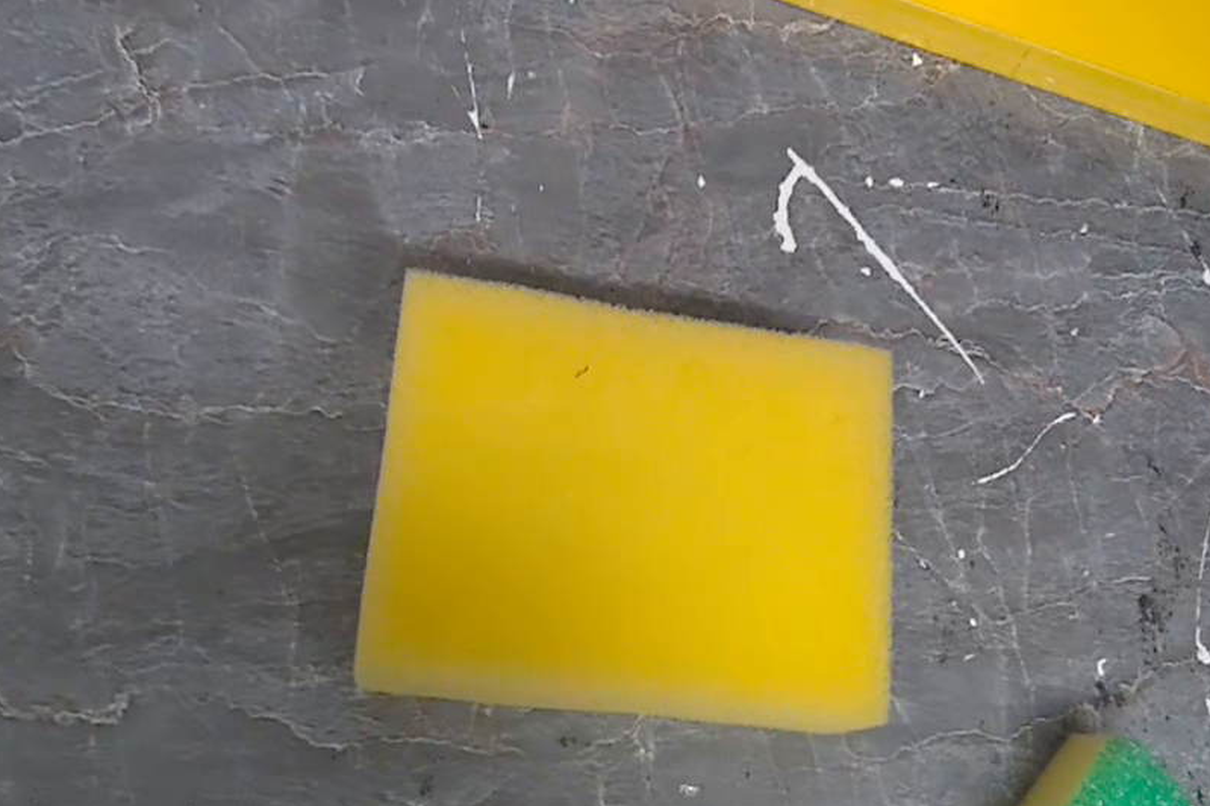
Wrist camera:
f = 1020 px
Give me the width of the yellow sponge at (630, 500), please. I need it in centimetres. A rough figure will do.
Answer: roughly 10 cm
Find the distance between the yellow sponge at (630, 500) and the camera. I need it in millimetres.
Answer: roughly 187 mm
